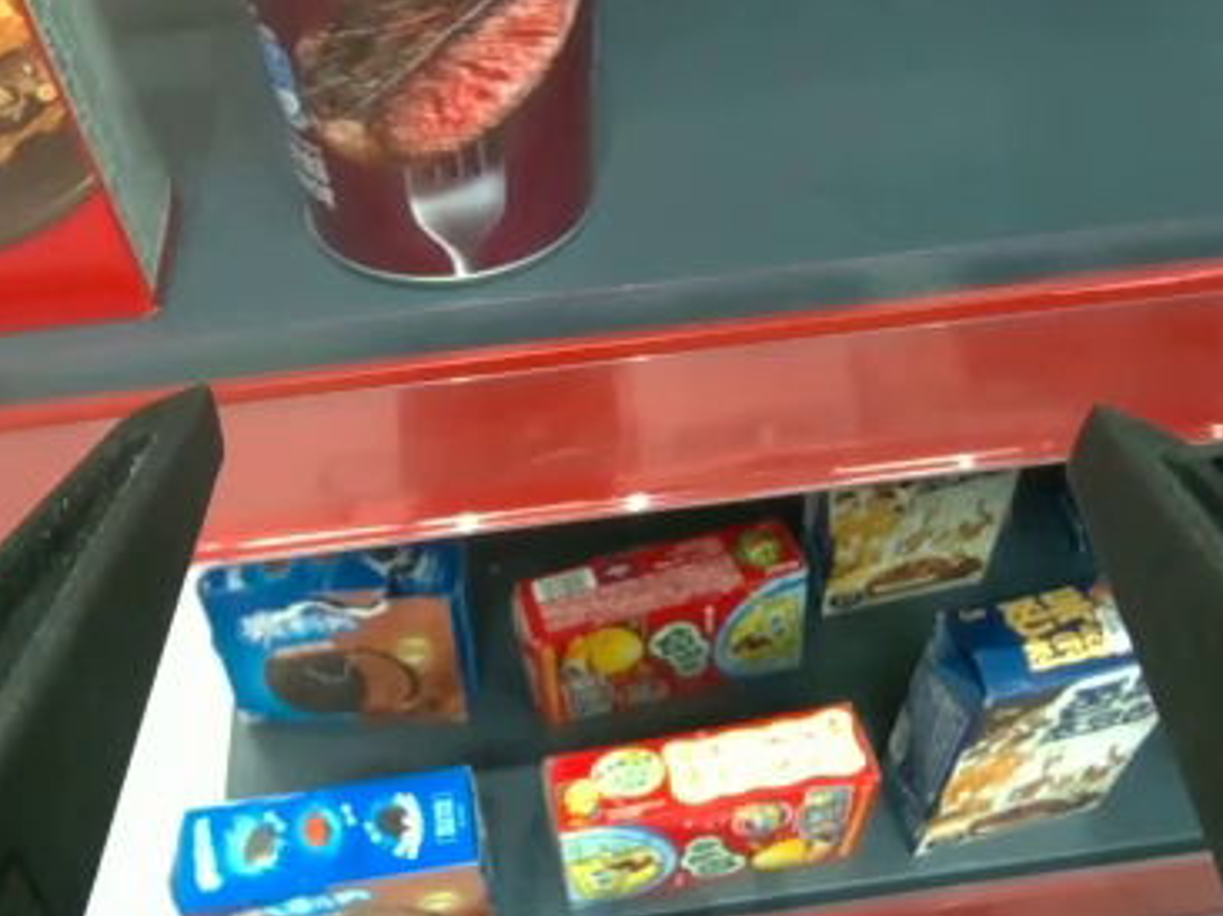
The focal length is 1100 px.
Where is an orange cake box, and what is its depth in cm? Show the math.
Position in the image: (686, 807)
Edge pixels: (558, 833), (877, 775)
Apparent size = √((877 − 558)² + (833 − 775)²) = 324 px
True size ≈ 13.2 cm
Depth = focal length × true size ÷ apparent size = 1100 × 13.2 ÷ 324 = 44.8 cm
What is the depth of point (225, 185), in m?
0.236
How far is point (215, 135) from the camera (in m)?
0.247
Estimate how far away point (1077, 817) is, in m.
0.502
